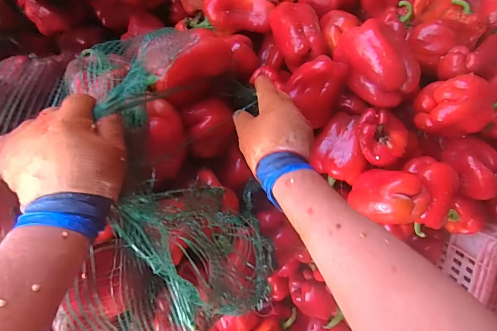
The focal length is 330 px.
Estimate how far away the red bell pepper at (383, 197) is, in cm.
46.0
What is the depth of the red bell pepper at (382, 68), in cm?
47.5
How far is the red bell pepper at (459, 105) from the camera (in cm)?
51.2
